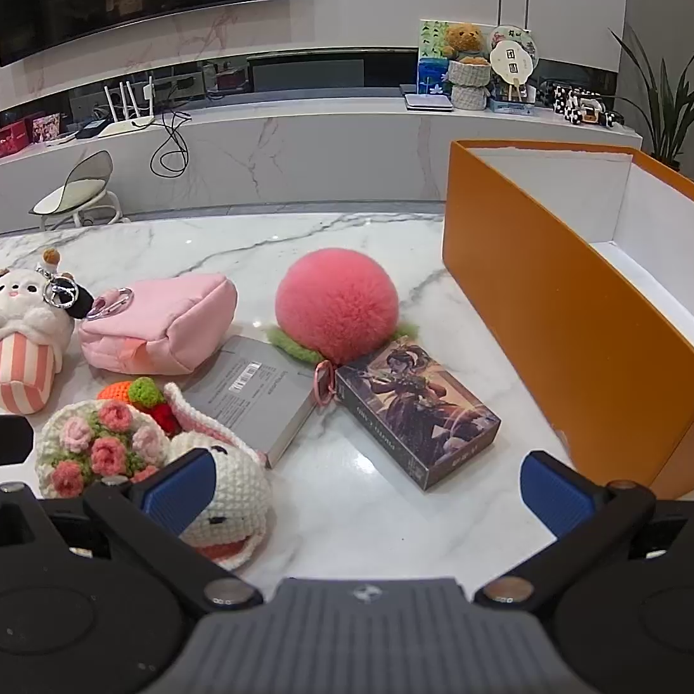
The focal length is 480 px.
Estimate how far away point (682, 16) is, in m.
1.230
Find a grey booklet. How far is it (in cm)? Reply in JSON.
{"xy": [253, 388], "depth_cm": 29.4}
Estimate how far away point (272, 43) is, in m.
1.405
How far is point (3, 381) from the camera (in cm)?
25.4
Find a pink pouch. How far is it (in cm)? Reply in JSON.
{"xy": [151, 327], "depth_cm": 27.6}
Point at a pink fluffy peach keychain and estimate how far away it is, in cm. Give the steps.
Location: (338, 302)
Endpoints: (285, 351), (387, 274)
Apparent span = √((387 - 285)² + (351 - 274)²) = 128 px
Real span ≈ 8.2 cm
Depth = focal length · real span / apparent span = 480 · 8.2 / 128 = 30.7 cm
